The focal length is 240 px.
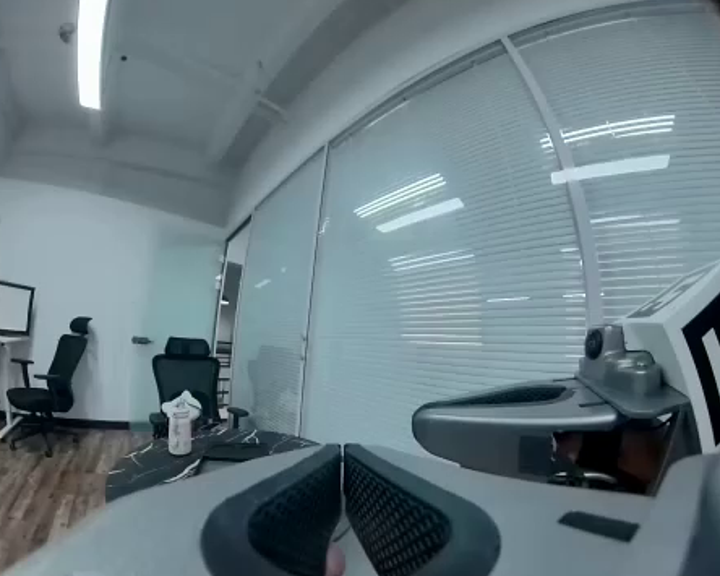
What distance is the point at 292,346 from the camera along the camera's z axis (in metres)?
1.24

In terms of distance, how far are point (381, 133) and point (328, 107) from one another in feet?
2.66

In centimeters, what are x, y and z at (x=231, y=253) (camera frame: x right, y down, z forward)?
(-159.3, -46.1, 283.4)

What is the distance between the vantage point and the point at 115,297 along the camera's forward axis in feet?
6.05

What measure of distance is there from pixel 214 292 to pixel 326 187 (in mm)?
2077

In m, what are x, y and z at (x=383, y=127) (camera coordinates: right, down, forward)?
(0.128, -0.818, 1.163)

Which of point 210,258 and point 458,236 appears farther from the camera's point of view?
point 210,258

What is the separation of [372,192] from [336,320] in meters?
0.60

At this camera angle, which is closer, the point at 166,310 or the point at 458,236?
the point at 458,236

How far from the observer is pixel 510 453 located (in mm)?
85

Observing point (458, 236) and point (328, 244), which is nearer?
point (458, 236)

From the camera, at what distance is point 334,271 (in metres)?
1.15

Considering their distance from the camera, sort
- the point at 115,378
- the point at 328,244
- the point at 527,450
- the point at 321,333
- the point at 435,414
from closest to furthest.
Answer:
the point at 527,450 < the point at 435,414 < the point at 321,333 < the point at 328,244 < the point at 115,378

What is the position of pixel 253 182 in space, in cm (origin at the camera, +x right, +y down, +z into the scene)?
(-110.6, -115.6, 242.5)

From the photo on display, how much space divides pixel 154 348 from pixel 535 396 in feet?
9.96

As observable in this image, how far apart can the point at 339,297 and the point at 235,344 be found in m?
1.28

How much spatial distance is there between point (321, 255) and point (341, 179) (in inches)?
17.21

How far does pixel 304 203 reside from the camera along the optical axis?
1.50 m

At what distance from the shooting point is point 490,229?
2.301ft

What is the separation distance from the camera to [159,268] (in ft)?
7.28

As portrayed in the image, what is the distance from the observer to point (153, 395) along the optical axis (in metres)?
1.93

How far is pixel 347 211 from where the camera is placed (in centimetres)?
118.6

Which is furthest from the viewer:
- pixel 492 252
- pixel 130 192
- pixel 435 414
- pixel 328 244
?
pixel 130 192
